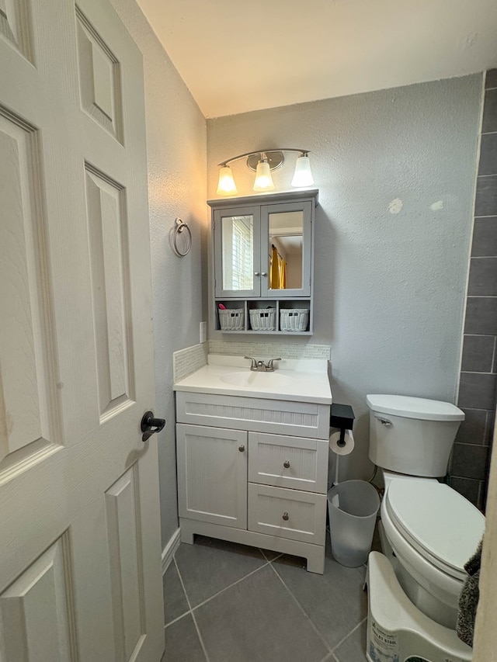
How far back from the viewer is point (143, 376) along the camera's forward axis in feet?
2.56

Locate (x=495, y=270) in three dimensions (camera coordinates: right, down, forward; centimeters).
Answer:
(124, -30, 136)

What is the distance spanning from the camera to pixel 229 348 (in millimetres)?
1769

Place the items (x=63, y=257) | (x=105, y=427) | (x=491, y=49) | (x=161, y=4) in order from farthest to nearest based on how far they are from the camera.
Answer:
(x=491, y=49) > (x=161, y=4) > (x=105, y=427) > (x=63, y=257)

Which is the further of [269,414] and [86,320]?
[269,414]

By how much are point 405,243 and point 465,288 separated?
0.38m

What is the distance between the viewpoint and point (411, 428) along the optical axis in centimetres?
132

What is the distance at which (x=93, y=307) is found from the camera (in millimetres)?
591

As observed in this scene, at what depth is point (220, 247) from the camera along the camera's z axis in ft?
5.27

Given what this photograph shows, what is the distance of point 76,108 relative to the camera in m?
0.53

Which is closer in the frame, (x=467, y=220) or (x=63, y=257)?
(x=63, y=257)

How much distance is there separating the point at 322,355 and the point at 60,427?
4.53 feet

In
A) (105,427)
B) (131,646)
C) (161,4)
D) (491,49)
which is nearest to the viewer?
(105,427)

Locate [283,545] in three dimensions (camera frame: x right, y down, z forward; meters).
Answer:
(0.17, 1.01, 1.28)

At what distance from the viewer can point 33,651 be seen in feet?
1.51

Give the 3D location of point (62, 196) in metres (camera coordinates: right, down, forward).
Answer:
(-0.34, -0.25, 0.50)

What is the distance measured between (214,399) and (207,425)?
140mm

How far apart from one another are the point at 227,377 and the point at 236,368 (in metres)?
0.15

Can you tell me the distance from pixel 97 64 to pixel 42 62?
0.19 metres

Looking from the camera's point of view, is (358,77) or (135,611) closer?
(135,611)

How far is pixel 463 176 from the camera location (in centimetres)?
139

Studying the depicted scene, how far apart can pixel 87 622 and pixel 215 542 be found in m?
1.00

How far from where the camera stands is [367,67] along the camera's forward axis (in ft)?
4.28
